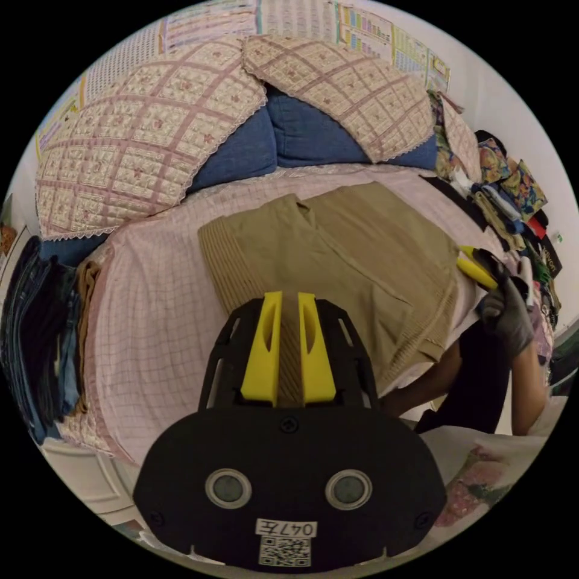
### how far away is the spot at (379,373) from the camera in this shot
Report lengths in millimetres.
The spot at (379,373) sits about 193 millimeters away.

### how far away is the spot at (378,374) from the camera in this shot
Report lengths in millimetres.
The spot at (378,374) sits about 192 millimeters away.

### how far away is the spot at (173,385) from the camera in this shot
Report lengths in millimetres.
The spot at (173,385) sits about 225 millimeters away.

